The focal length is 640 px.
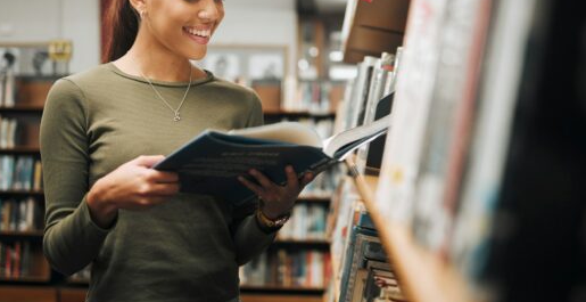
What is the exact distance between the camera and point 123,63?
4.41 ft

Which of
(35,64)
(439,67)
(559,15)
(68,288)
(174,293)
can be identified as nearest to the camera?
(559,15)

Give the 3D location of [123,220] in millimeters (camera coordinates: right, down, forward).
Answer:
(-329, 135, 1247)

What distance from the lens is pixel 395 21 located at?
1765 mm

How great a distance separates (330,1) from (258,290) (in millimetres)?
3999

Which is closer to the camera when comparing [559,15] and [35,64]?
[559,15]

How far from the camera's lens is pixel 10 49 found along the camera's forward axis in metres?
6.94

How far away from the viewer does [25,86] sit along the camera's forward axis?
5.20 m

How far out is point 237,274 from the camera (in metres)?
1.38

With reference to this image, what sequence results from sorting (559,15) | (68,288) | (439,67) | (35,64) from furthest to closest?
(35,64), (68,288), (439,67), (559,15)

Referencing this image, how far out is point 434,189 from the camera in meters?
0.44

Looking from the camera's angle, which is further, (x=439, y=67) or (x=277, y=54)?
(x=277, y=54)

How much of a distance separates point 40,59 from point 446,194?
7117 mm

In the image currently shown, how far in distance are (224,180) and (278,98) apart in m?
4.10

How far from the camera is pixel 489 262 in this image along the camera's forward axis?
0.33 m

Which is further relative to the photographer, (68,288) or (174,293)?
(68,288)

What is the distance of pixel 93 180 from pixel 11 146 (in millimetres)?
4270

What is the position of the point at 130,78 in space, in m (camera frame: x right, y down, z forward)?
(-0.33, -0.15, 1.30)

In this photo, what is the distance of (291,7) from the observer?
749 cm

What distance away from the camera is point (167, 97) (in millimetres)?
1310

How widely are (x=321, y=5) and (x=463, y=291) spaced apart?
7.78m

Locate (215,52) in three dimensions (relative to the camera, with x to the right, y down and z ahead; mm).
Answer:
(-874, -1105, 7269)

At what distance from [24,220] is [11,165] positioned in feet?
1.45
